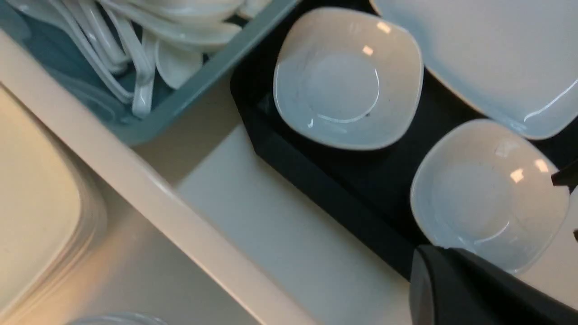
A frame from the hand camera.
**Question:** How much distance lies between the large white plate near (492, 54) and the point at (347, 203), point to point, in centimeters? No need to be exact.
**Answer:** 20 cm

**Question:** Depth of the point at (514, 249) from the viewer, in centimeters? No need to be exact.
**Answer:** 35 cm

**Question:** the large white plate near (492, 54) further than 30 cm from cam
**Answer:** yes

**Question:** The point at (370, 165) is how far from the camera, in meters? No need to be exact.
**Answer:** 0.36 m

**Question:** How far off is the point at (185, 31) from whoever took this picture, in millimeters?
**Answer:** 343 mm

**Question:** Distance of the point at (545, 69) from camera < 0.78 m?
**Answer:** yes

